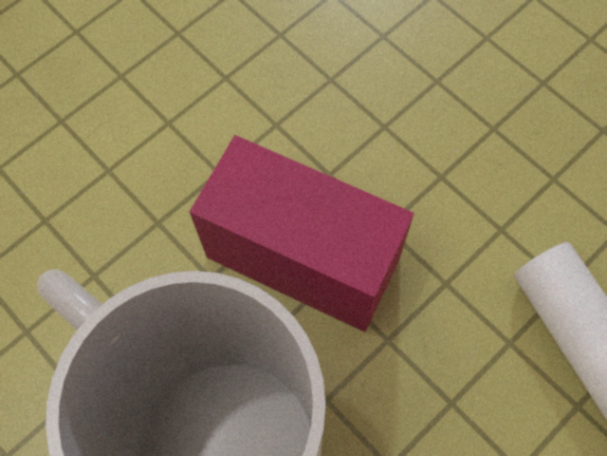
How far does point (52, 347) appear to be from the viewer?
304 millimetres

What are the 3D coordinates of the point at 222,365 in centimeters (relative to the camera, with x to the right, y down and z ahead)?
(-3.1, 5.3, 29.6)

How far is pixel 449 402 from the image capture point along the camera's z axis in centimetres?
29.4

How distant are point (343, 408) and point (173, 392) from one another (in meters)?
0.066

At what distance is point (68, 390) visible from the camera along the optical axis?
195 mm

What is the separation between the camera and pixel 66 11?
0.364 metres

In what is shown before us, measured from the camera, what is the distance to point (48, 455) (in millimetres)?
288

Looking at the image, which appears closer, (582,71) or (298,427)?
(298,427)

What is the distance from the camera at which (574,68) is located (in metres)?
0.349

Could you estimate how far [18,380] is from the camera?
0.299 meters

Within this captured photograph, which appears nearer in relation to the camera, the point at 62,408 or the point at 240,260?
the point at 62,408

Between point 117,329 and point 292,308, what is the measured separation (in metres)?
0.110

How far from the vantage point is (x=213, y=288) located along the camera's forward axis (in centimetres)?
20.4

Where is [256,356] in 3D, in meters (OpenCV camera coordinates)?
(-0.017, 0.046, 0.273)

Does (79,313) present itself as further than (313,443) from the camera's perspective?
Yes

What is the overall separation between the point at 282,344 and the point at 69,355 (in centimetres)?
6.1
